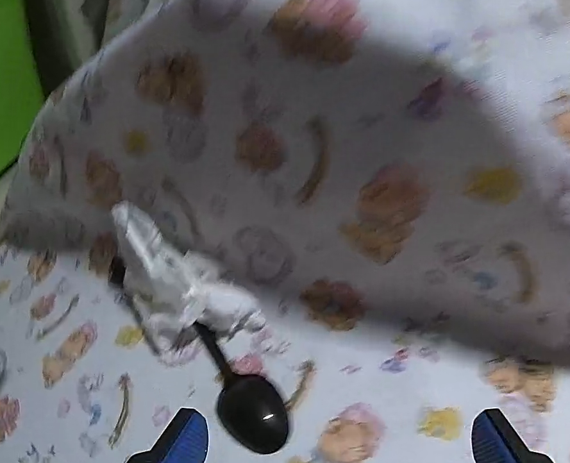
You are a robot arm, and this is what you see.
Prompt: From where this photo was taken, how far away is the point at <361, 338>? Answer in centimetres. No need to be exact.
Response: Somewhere near 18 centimetres.

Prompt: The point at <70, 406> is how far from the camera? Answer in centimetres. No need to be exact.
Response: It's about 18 centimetres away.

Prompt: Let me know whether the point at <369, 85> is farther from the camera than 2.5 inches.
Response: yep

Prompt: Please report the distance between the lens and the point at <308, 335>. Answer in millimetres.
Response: 188 millimetres or so.

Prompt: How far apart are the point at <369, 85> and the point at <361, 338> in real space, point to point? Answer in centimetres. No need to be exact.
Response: My estimate is 12 centimetres.

